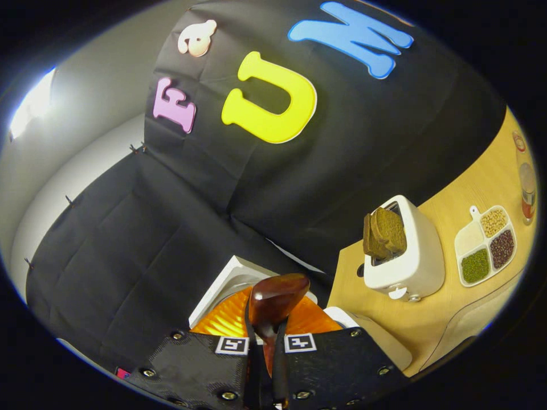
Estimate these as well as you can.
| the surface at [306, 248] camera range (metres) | 0.795 |
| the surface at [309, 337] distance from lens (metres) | 0.062 |
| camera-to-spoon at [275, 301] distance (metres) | 0.077 |
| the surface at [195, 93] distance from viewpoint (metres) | 0.574 |
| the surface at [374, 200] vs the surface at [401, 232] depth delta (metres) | 0.272 |
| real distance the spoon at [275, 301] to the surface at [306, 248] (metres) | 0.752 |
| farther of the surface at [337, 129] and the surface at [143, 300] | surface at [143, 300] |
